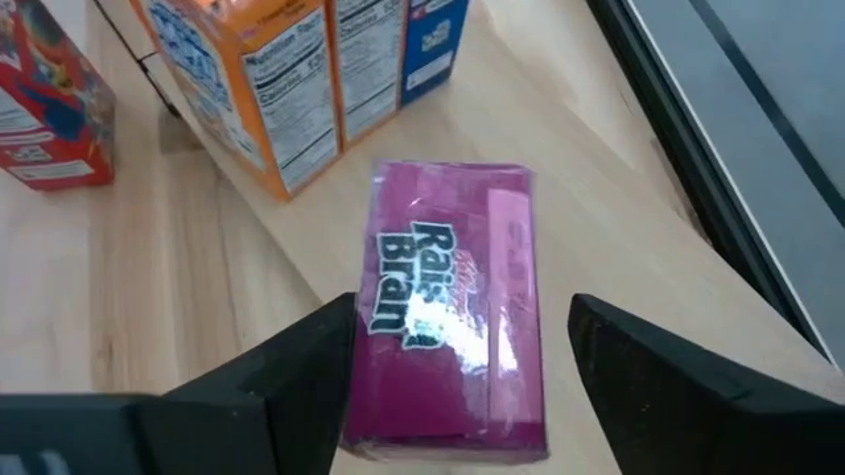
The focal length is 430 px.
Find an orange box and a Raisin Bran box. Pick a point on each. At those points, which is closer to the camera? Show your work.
Orange box: pixel (244, 48), depth ≈ 13.6 cm
Raisin Bran box: pixel (446, 370), depth ≈ 9.0 cm
Depths: 9.0 < 13.6
Closer to the camera: Raisin Bran box
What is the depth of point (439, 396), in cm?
8.8
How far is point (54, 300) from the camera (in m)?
0.239
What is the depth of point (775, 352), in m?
0.234
